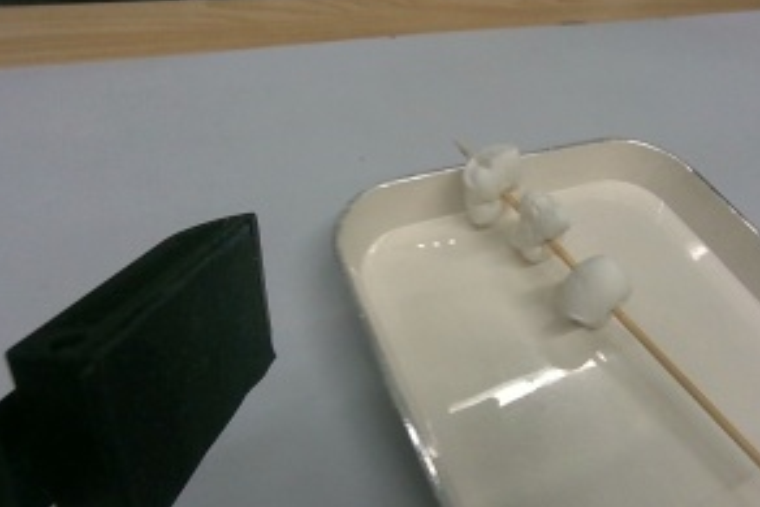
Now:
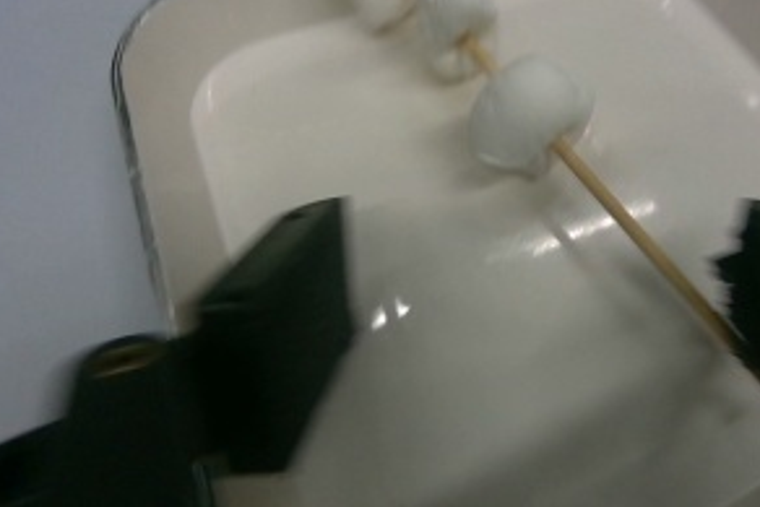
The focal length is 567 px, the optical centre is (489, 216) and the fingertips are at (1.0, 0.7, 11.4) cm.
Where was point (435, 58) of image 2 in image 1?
[530, 249]
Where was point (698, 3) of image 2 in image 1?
[676, 216]
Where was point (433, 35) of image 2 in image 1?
[533, 236]
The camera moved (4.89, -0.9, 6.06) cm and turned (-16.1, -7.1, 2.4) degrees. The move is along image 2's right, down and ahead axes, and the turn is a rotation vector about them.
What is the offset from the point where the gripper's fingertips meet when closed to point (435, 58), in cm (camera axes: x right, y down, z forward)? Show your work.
Match in image 1: (530, 249)
Lens distortion: small
Corrected for the turn = (530, 249) rotated by (16.1, 7.1, -2.4) degrees = (602, 83)
Shift in x = 602 − 435 = 167 px
Pixels from centre = 602 − 489 = 113 px
Depth = (focal length × move right − pixels from centre × move ahead) ÷ shift = (567 × 4.89 − 113 × 6.06) ÷ 167 = (2772.63 − 684.78) ÷ 167 = 2087.85 ÷ 167 = 12.5 cm
Right of the camera = (x − centre x) × depth ÷ focal length = (435 − 489) × 12.5 ÷ 567 = -1.2 cm
Down from the camera = (y − centre y) × depth ÷ focal length = (58 − 216) × 12.5 ÷ 567 = -3.5 cm
Offset = (right, down, depth) − fingertips = (-1.2, -3.5, 12.5) − (1.0, 0.7, 11.4) = (-2.2, -4.2, 1.1) cm
Between the fingers? no
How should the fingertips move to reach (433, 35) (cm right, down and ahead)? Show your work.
Match in image 1: (533, 236)
Lens distortion: small
Corrected for the turn = (533, 236) rotated by (16.1, 7.1, -2.4) degrees = (605, 69)
Shift in x = 605 − 433 = 172 px
Pixels from centre = 605 − 489 = 116 px
Depth = (focal length × move right − pixels from centre × move ahead) ÷ shift = (567 × 4.89 − 116 × 6.06) ÷ 172 = (2772.63 − 702.96) ÷ 172 = 2069.67 ÷ 172 = 12.0 cm
Right of the camera = (x − centre x) × depth ÷ focal length = (433 − 489) × 12.0 ÷ 567 = -1.2 cm
Down from the camera = (y − centre y) × depth ÷ focal length = (35 − 216) × 12.0 ÷ 567 = -3.8 cm
Offset = (right, down, depth) − fingertips = (-1.2, -3.8, 12.0) − (1.0, 0.7, 11.4) = (-2.2, -4.5, 0.6) cm
Between the fingers? no
